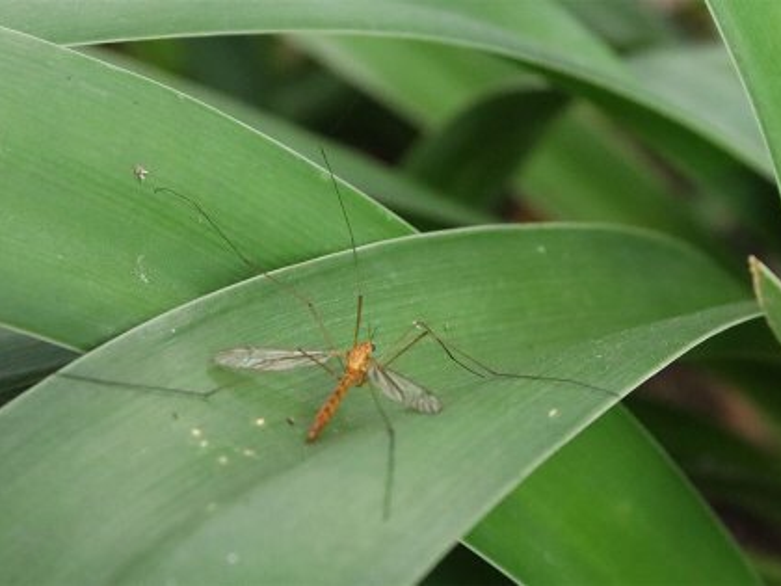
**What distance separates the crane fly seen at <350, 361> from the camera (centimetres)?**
About 26.1 centimetres.

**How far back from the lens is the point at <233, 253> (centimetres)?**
About 26.1 centimetres.

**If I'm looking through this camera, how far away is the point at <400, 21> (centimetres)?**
About 28.9 centimetres.

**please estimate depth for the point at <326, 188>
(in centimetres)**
About 27.0 centimetres.

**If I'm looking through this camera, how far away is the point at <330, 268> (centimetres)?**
About 26.0 centimetres.

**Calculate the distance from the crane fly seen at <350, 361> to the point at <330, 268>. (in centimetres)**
About 1.3 centimetres.

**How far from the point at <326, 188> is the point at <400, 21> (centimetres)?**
About 3.4 centimetres.

